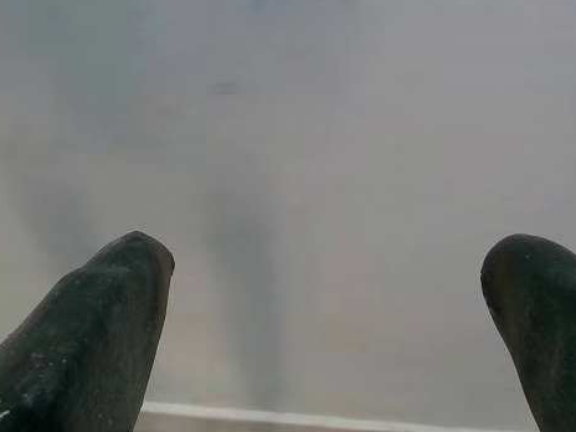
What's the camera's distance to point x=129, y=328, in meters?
0.08 m.
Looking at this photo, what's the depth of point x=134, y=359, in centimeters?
8 cm.
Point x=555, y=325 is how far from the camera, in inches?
3 in.
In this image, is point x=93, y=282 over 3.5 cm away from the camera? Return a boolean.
True
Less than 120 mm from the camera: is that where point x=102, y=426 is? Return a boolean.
True
